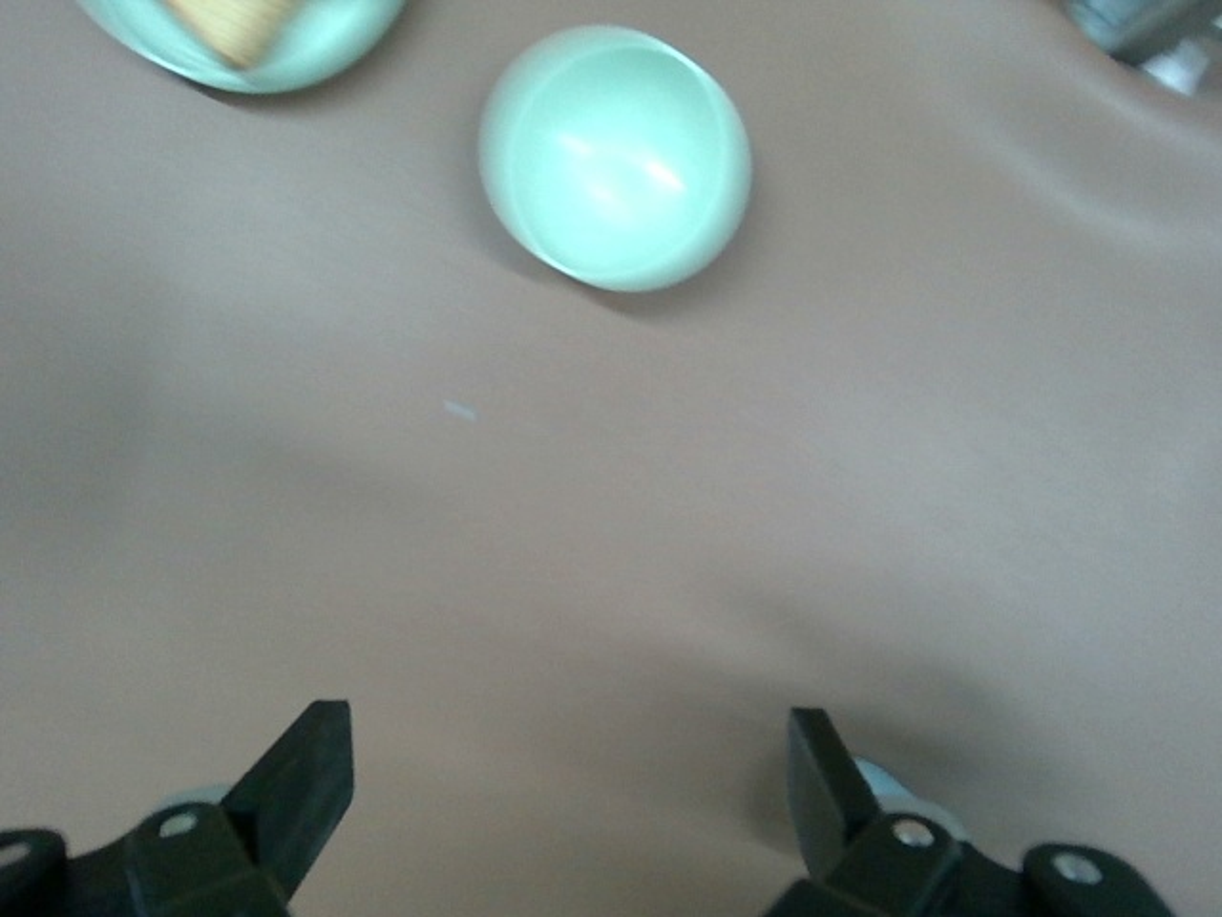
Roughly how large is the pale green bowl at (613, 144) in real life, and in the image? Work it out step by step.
Actual span ≈ 13.9 cm
Edges: (546, 262), (683, 56)
Apparent span = √((683 − 546)² + (262 − 56)²) = 247 px
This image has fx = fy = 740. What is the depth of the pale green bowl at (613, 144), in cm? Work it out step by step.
Depth = focal length × actual span / apparent span = 740 × 13.9 / 247 = 41.6 cm
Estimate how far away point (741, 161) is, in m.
0.420
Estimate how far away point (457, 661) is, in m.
0.482
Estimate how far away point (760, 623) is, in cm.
48.5
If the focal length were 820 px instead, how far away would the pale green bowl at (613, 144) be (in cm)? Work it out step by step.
Depth = focal length × actual span / apparent span = 820 × 13.9 / 247 = 46.1 cm
